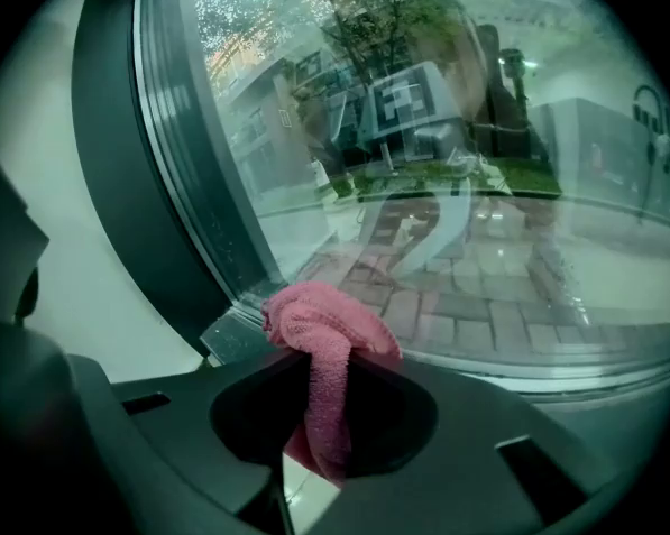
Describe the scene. A dark gripper holds a bunched pink cloth up to a glass window with a dark frame. Through the glass there is a brick-paved area, some greenery and a building. Reflections of the indoor side also show on the glass.
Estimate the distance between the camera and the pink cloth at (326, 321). 0.095 m
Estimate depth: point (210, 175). 0.202 m
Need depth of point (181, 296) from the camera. 0.184 m
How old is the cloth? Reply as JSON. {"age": null, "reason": "The cloth's age can't be told from the photo."}
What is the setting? It is beside a window that looks out onto a paved area with greenery.
